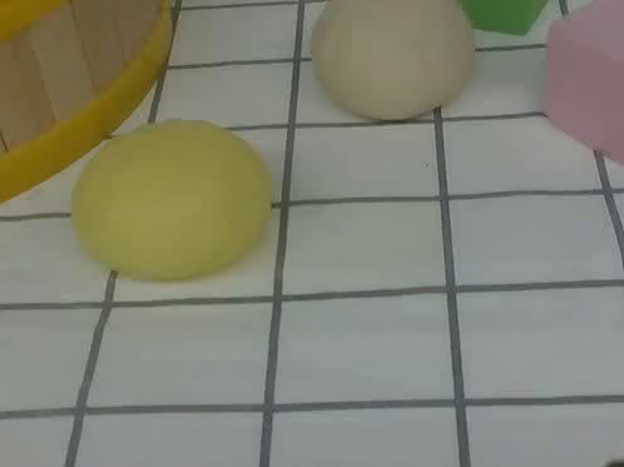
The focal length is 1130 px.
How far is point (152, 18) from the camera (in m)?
0.40
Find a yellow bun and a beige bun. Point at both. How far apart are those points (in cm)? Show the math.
Yellow bun: pixel (172, 197), depth ≈ 31.6 cm
Beige bun: pixel (394, 45), depth ≈ 36.2 cm
Difference in the image plane ≈ 8.3 cm
Depth difference = 36.2 - 31.6 = 4.6 cm
Total distance = √(difference in the image plane² + depth difference²) = √(8.3² + 4.6²) = 9.5 cm
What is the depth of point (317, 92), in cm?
39.4
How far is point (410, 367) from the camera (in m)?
0.30
